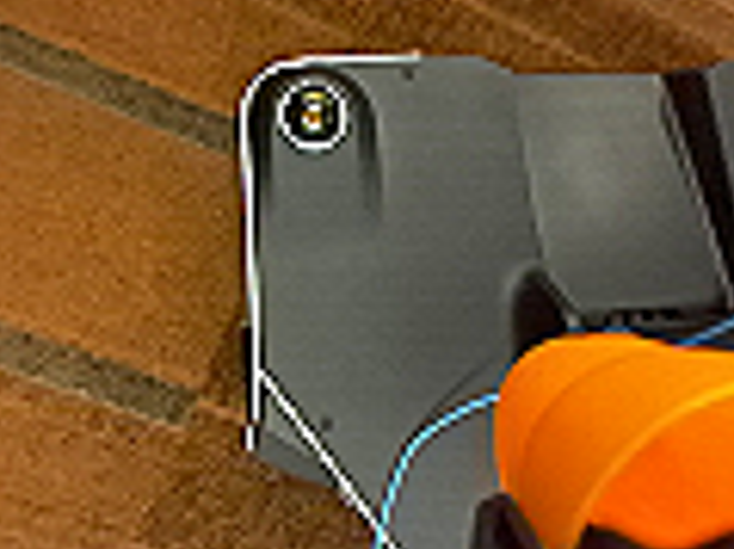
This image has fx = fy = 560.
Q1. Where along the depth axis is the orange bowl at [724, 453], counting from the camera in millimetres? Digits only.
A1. 142

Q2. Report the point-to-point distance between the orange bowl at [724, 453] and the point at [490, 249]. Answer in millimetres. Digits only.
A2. 302

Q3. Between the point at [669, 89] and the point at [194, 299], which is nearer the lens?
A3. point at [669, 89]

